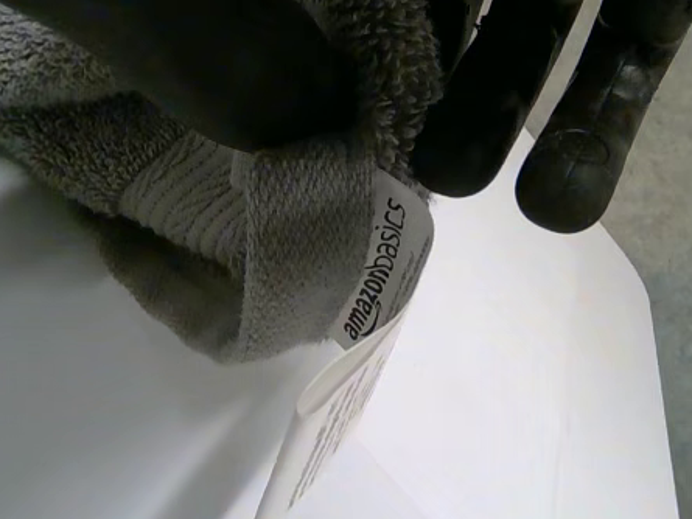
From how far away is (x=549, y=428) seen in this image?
1.035ft

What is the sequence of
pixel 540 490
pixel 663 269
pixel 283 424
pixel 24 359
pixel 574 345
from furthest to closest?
pixel 663 269 > pixel 574 345 > pixel 540 490 > pixel 283 424 > pixel 24 359

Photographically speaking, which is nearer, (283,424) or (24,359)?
(24,359)

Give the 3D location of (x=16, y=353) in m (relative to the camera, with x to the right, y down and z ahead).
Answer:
(-0.077, 0.022, 0.146)

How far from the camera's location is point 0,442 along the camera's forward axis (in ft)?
0.44

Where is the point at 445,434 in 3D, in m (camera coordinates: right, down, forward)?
(0.040, 0.070, 0.248)

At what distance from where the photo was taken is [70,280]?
0.17 m

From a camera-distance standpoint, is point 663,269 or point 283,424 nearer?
point 283,424

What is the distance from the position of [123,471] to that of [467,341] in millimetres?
191

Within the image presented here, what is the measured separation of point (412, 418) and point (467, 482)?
3.4 cm

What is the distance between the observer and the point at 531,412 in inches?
12.20

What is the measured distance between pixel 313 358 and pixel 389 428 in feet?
0.13

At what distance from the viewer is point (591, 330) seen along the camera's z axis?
45.1 centimetres

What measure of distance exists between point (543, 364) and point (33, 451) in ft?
0.93

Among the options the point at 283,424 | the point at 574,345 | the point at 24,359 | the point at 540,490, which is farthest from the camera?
the point at 574,345

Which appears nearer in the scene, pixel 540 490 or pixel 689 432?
pixel 540 490

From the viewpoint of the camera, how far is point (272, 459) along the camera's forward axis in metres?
0.18

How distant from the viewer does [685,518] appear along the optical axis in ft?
2.67

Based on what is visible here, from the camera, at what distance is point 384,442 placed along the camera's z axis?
0.22 meters

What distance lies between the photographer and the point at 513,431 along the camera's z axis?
28.8 centimetres

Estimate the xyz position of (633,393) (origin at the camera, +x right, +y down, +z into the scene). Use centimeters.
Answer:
(21.4, 10.0, 44.9)

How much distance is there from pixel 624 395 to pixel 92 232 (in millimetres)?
385
